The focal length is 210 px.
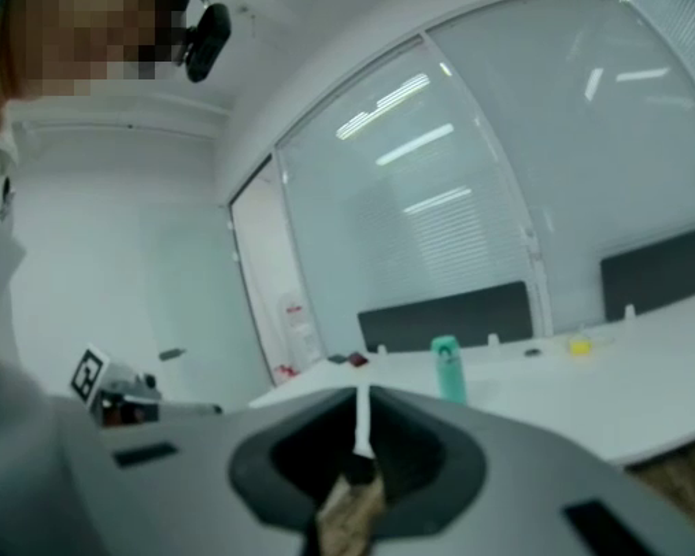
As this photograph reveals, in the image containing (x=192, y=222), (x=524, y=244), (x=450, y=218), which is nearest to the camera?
(x=524, y=244)

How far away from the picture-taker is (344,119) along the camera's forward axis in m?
1.069

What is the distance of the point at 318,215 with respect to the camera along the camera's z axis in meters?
1.255

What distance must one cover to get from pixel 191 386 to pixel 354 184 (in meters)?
1.999

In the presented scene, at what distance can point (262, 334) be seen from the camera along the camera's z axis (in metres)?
2.271

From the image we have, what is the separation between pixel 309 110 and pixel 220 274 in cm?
161.6

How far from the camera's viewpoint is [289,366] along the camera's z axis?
7.907ft

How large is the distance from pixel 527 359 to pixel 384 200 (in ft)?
2.971

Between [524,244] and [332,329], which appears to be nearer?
[524,244]

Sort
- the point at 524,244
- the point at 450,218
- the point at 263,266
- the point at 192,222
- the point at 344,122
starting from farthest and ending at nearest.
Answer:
1. the point at 263,266
2. the point at 192,222
3. the point at 344,122
4. the point at 450,218
5. the point at 524,244

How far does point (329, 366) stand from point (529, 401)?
3.100ft

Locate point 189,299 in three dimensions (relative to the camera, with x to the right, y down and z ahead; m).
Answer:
(-1.402, 0.176, 1.598)

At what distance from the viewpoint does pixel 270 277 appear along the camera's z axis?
99.55 inches

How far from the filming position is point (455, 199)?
0.776m

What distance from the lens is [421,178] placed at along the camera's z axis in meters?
0.855

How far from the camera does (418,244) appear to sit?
0.898 m

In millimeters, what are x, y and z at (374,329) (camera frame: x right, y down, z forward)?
(141, 267, 1041)

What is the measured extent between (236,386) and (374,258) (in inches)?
68.76

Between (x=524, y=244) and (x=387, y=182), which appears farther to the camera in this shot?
(x=387, y=182)

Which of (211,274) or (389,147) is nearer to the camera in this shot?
(389,147)

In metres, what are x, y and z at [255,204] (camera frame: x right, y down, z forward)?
(-1.066, -0.851, 2.242)

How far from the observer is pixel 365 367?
93.7 cm

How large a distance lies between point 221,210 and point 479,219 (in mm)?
2338
